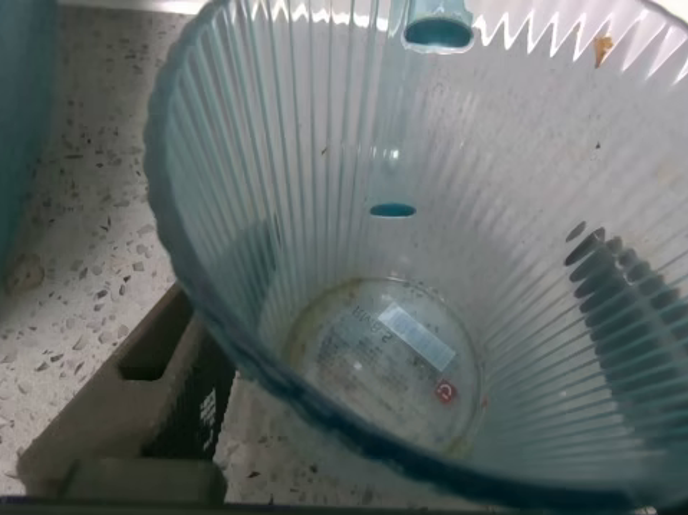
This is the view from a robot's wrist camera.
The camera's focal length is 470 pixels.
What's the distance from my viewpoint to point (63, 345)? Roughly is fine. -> 14 cm
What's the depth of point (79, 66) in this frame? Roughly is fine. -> 20 cm
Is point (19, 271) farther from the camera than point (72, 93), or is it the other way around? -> point (72, 93)
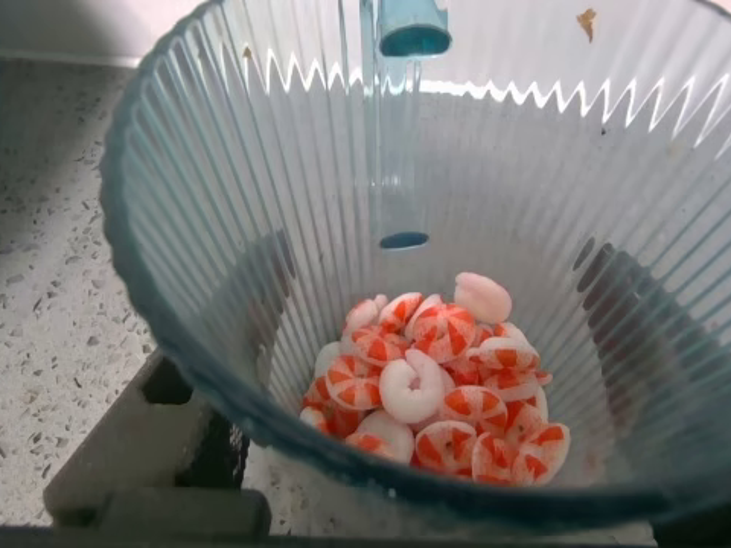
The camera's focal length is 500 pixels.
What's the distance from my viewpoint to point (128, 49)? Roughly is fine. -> 24 cm
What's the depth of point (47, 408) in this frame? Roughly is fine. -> 14 cm
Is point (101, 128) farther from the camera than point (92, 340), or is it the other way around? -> point (101, 128)
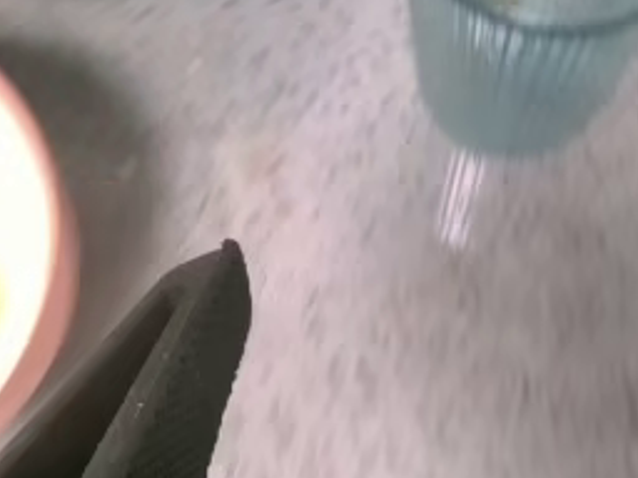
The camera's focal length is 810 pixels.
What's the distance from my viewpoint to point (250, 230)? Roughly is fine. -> 31 cm
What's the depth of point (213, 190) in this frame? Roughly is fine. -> 32 cm
